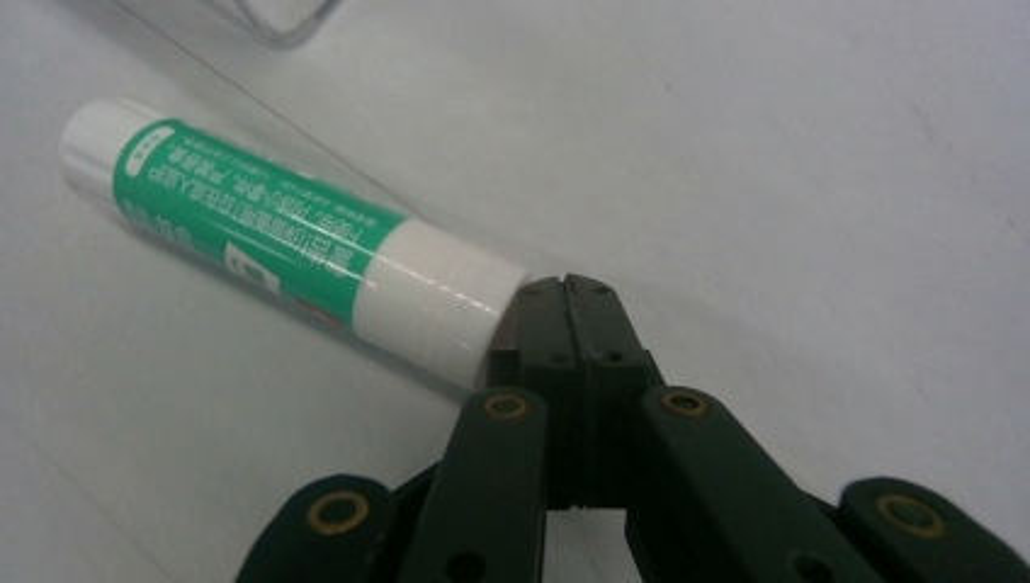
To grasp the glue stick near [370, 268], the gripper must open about 0.026 metres.
